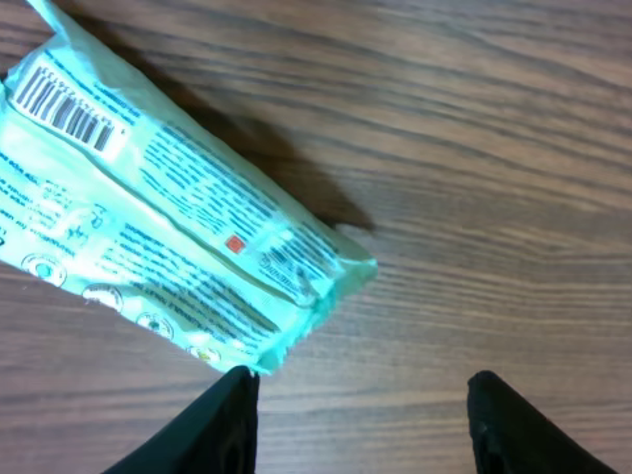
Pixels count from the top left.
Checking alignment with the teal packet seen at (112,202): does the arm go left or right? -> left
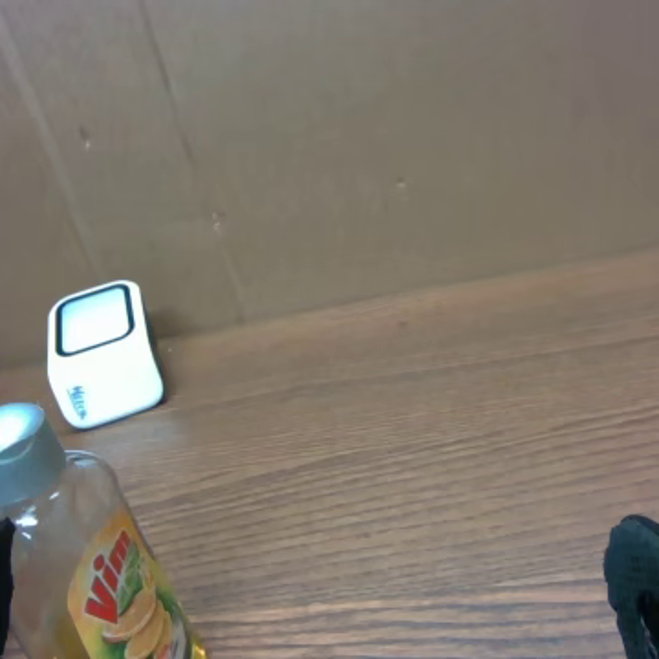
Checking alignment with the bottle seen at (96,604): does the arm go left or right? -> left
